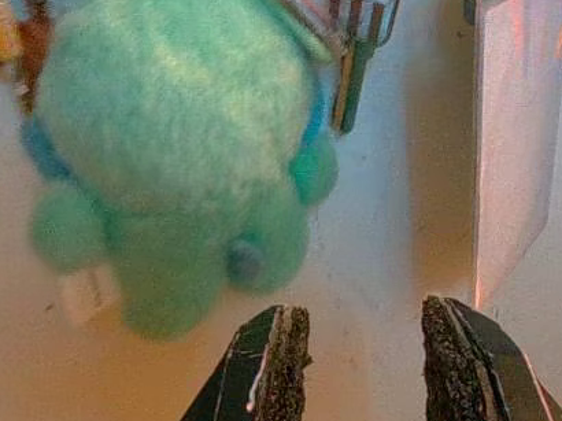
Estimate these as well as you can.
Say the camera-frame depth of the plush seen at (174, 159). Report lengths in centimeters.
~11.7 cm.
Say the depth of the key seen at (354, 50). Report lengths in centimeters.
~14.3 cm.
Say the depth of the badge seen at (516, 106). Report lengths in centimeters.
~14.1 cm.
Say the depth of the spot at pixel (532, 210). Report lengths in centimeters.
~16.5 cm.
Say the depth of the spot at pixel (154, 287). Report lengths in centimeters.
~14.2 cm.
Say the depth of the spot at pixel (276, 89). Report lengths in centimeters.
~12.4 cm.
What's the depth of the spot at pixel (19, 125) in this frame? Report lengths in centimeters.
~15.0 cm.
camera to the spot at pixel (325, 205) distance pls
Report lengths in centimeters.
~16.3 cm.
